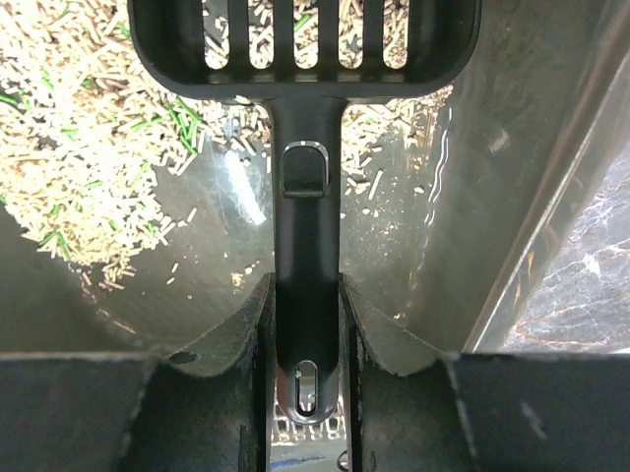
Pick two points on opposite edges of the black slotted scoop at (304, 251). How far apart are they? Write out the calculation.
True size ≈ 11.4 cm
Endpoints: (304, 69), (304, 423)
Size in the image = 423 - 69 = 354 px
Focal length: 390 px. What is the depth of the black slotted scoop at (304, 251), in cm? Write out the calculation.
Depth = focal length * true size / size in the image = 390 * 11.4 / 354 = 12.6 cm
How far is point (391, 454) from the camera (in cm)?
6.3
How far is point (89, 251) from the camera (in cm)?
22.8
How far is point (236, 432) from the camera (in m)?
0.06
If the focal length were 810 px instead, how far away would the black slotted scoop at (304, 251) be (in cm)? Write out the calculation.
Depth = focal length * true size / size in the image = 810 * 11.4 / 354 = 26.1 cm
